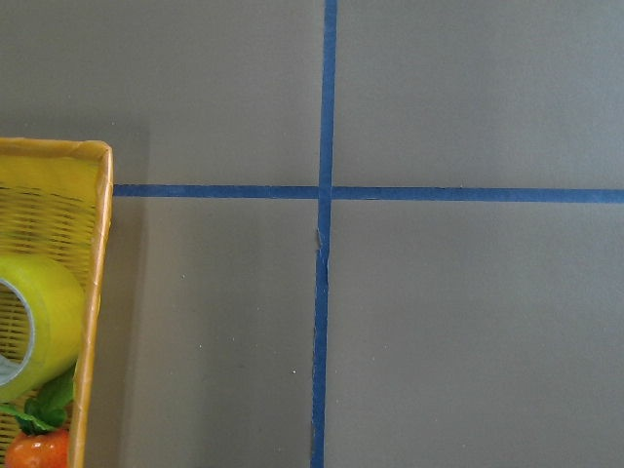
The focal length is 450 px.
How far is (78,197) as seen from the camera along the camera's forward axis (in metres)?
0.366

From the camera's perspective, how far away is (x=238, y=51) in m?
0.372

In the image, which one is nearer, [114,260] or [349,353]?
[349,353]

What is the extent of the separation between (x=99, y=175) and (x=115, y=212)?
6.9 cm

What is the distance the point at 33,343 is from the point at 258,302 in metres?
0.161

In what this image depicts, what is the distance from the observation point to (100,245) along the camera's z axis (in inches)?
12.16

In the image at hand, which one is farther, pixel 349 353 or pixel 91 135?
pixel 91 135

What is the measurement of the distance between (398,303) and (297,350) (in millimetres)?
86

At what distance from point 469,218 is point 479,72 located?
0.114 meters

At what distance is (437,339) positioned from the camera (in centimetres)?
34.3

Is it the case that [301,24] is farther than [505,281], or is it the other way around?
[301,24]

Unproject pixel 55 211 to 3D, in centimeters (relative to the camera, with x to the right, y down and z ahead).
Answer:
(-21.4, -1.8, 37.3)

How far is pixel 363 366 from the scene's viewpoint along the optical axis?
347 mm

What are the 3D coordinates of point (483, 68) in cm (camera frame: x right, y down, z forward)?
(13.2, -12.7, 35.0)

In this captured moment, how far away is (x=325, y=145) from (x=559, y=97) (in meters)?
0.182

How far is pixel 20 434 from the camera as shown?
1.104ft

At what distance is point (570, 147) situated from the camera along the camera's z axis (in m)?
0.340

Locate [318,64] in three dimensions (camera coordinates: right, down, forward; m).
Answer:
(0.004, -0.136, 0.364)

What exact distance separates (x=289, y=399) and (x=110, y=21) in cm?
34.9

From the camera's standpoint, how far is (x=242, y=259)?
361 mm

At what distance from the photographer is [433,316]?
344mm
